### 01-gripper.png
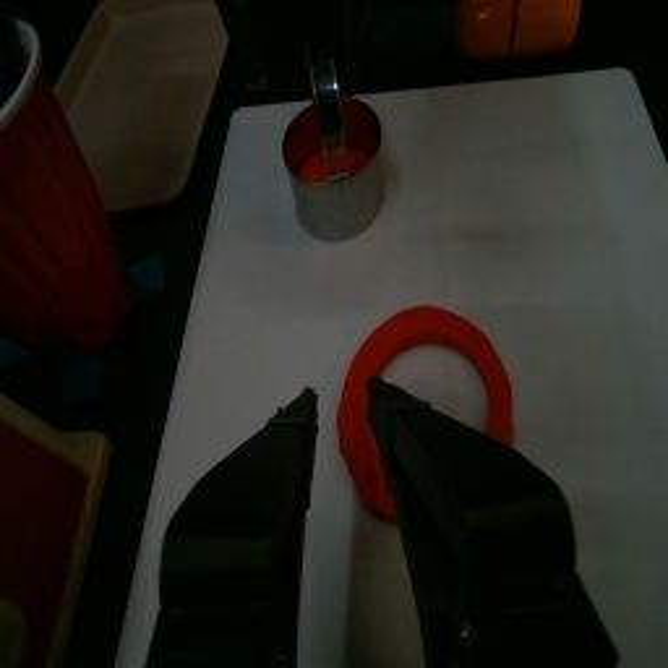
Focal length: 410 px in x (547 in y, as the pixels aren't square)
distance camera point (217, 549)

7.0 cm or so.

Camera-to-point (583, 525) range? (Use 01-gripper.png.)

16.4 cm from the camera.

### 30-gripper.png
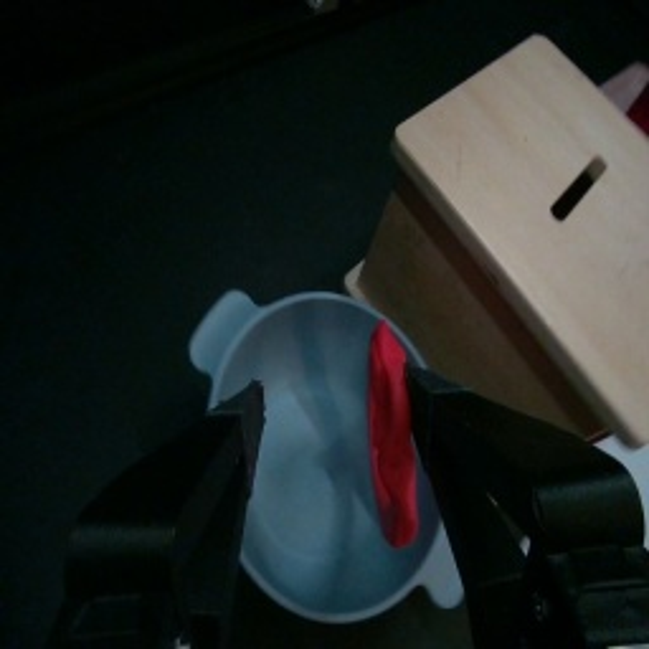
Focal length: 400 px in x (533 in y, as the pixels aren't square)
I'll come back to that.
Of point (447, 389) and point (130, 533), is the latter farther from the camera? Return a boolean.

false

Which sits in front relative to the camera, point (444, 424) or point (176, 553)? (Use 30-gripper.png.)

That's point (176, 553).

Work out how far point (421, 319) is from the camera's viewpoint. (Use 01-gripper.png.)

I'd say 20.3 cm.

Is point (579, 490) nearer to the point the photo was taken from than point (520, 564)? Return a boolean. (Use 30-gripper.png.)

true

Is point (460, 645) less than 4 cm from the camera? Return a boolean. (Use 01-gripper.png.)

false

